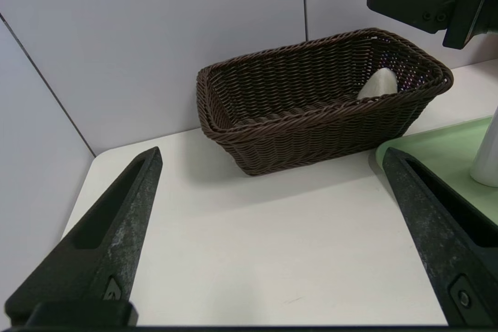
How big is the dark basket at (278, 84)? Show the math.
Physical size ≈ 29.2 cm
Edge pixels: (201, 126), (450, 71)
Size in the image = √((450 − 201)² + (126 − 71)²) = 255 px
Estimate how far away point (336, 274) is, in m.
0.286
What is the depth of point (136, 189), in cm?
9.4
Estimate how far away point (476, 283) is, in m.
0.069
